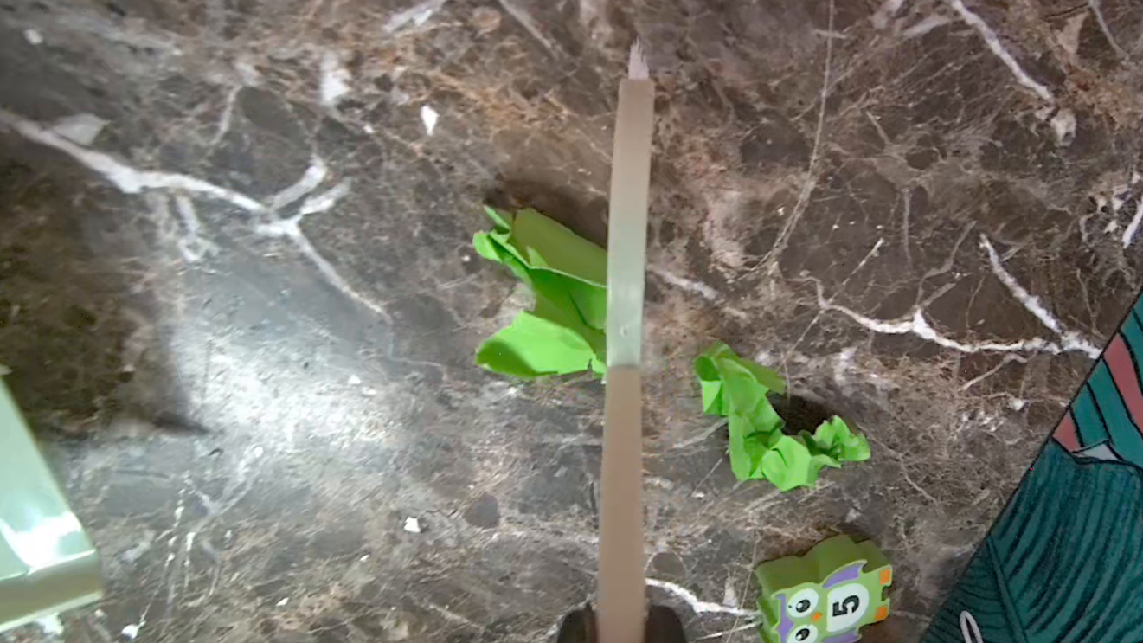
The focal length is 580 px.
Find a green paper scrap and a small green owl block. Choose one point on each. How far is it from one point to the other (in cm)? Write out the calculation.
Green paper scrap: at (553, 342), depth ≈ 22.5 cm
Small green owl block: at (818, 590), depth ≈ 29.6 cm
Gap in the image plane ≈ 17.6 cm
Depth gap = 29.6 - 22.5 = 7.1 cm
Total distance = √(gap in the image plane² + depth gap²) = √(17.6² + 7.1²) = 19.0 cm
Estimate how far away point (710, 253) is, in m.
0.24
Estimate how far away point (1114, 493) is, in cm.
35.6
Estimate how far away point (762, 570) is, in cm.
30.3
